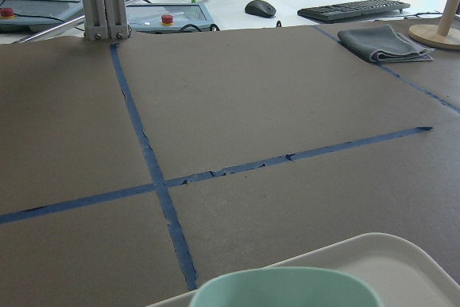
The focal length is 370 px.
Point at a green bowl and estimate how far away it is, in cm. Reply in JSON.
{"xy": [276, 292], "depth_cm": 18.8}
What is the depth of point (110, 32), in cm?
59.4
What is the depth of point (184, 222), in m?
0.288
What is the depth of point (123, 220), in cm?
28.5
